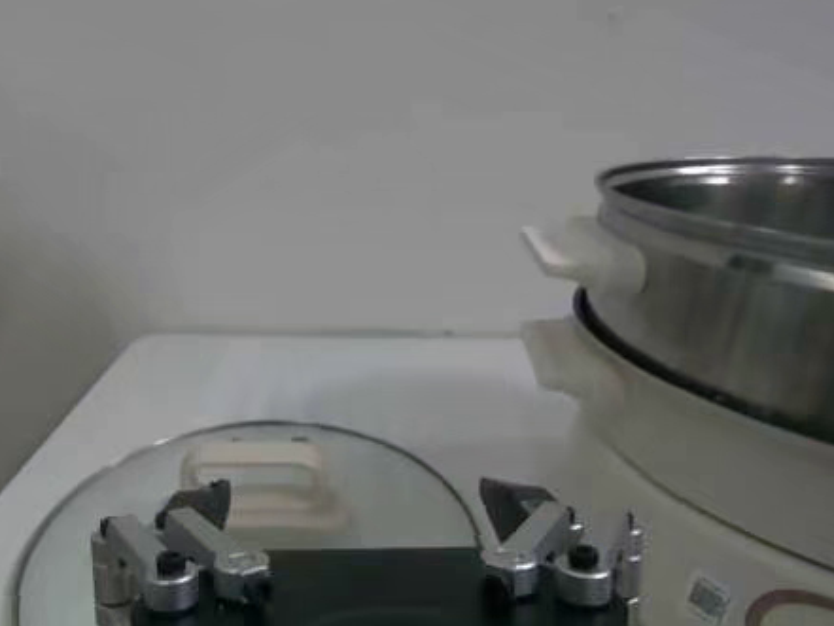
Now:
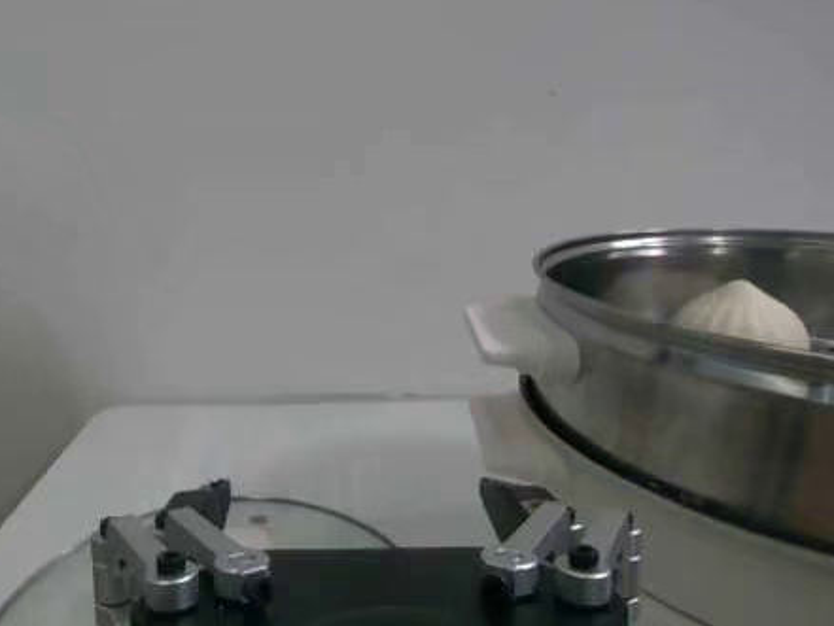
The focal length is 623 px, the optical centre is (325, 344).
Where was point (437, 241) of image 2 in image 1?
[483, 173]
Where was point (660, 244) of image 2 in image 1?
[728, 172]
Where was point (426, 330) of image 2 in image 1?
[466, 265]
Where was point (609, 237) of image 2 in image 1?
[675, 163]
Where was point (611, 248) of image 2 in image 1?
[676, 174]
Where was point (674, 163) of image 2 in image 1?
[738, 94]
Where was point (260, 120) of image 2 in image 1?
[305, 41]
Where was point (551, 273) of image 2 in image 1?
[615, 188]
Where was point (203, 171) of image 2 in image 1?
[245, 94]
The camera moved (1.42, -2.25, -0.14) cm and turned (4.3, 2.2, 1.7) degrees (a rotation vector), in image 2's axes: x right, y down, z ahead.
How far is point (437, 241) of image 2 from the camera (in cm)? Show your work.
In image 1: (483, 173)
Lens distortion: small
Corrected for the turn = (483, 173) rotated by (-4.3, -2.2, -1.7) degrees = (451, 219)
Parallax in y = 219 - 241 = -22 px
Pixels from centre = 219 - 344 = -125 px
Depth = (focal length · move down - pixels from centre · move ahead) / parallax = (623 · (-2.25) - (-125) · (-0.14)) / (-22) = (-1401.75 - 17.5) / (-22) = -1419.25 / (-22) = 64.5 cm
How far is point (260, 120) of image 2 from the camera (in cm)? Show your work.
In image 1: (305, 41)
Lens distortion: small
Corrected for the turn = (305, 41) rotated by (-4.3, -2.2, -1.7) degrees = (274, 97)
Parallax in y = 97 - 120 = -23 px
Pixels from centre = 97 - 344 = -247 px
Depth = (focal length · move down - pixels from centre · move ahead) / parallax = (623 · (-2.25) - (-247) · (-0.14)) / (-23) = (-1401.75 - 34.58) / (-23) = -1436.33 / (-23) = 62.4 cm
